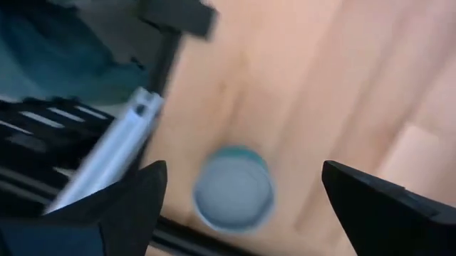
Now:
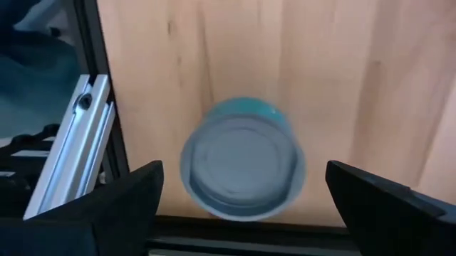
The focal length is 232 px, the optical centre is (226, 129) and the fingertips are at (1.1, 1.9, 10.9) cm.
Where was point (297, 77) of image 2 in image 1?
[288, 145]
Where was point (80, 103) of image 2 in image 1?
[136, 109]
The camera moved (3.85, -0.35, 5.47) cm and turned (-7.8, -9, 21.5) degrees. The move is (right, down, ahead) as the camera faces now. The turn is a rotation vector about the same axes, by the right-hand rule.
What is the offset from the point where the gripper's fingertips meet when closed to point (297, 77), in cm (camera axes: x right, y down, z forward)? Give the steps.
Match in image 1: (288, 145)
Lens distortion: small
With the camera's turn undone = (288, 145) rotated by (7.8, 9, -21.5) degrees = (325, 82)
Shift in x = 325 − 297 = 28 px
Pixels from centre = 325 − 226 = 99 px
Depth = (focal length × move right − pixels from centre × move ahead) / shift = (232 × 3.85 − 99 × 5.47) / 28 = (893.2 − 541.53) / 28 = 351.67 / 28 = 12.6 cm
Right of the camera = (x − centre x) × depth / focal length = (297 − 226) × 12.6 / 232 = 3.9 cm
Down from the camera = (y − centre y) × depth / focal length = (77 − 129) × 12.6 / 232 = -2.8 cm
From the fingertips = (right, down, depth) − fingertips = (3.9, -2.8, 12.6) − (1.1, 1.9, 10.9) = (2.8, -4.7, 1.7) cm
Between the fingers? no
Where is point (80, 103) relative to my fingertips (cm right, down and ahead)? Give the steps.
Match in image 1: (136, 109)
Lens distortion: small
With the camera's turn undone = (136, 109) rotated by (7.8, 9, -21.5) degrees = (168, 106)
Shift in x = 168 − 80 = 88 px
Pixels from centre = 168 − 226 = -58 px
Depth = (focal length × move right − pixels from centre × move ahead) / shift = (232 × 3.85 − (-58) × 5.47) / 88 = (893.2 − (-317.26)) / 88 = 1210.46 / 88 = 13.8 cm
Right of the camera = (x − centre x) × depth / focal length = (80 − 226) × 13.8 / 232 = -8.7 cm
Down from the camera = (y − centre y) × depth / focal length = (103 − 129) × 13.8 / 232 = -1.5 cm
From the fingertips = (right, down, depth) − fingertips = (-8.7, -1.5, 13.8) − (1.1, 1.9, 10.9) = (-9.8, -3.4, 2.9) cm
Between the fingers? no
